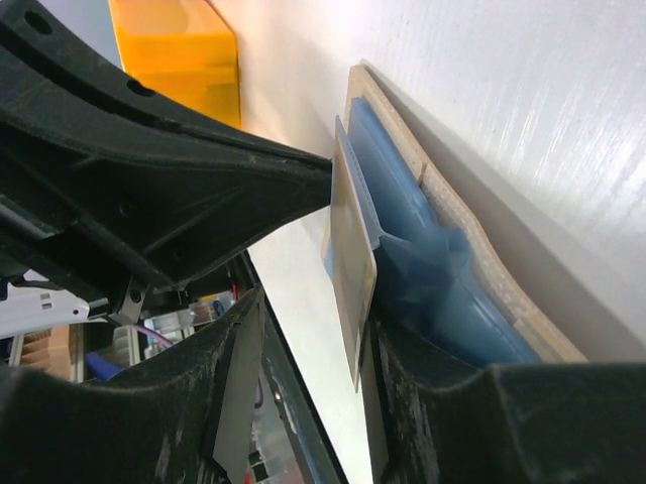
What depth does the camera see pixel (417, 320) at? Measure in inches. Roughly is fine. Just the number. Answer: 5
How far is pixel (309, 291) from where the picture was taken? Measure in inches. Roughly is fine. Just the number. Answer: 10
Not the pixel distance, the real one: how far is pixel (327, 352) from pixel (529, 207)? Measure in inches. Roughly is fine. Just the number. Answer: 7
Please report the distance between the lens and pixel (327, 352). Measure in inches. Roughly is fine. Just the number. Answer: 10
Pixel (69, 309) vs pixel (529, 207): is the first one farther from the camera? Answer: Yes.
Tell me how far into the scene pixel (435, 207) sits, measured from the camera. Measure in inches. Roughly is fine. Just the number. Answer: 4
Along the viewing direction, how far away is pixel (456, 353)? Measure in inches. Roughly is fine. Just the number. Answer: 4
